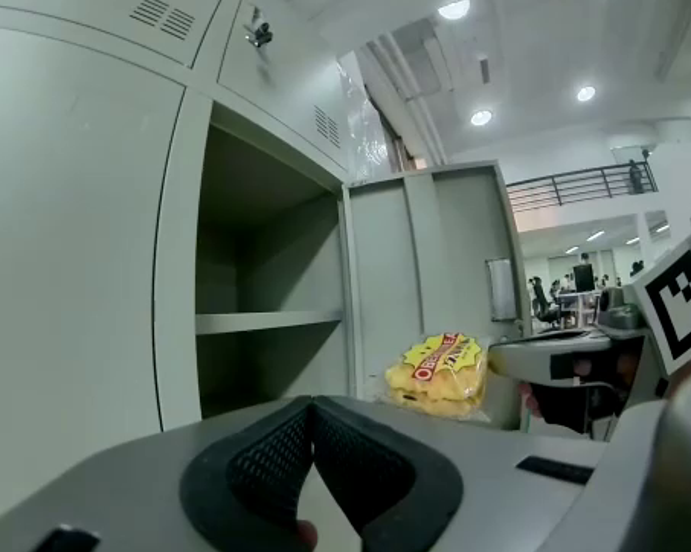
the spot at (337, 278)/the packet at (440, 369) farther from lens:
spot at (337, 278)
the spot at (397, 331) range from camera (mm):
338
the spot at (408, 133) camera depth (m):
4.792
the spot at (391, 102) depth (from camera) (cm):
390.1
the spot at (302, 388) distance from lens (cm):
44.5
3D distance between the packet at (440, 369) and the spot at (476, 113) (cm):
675.8
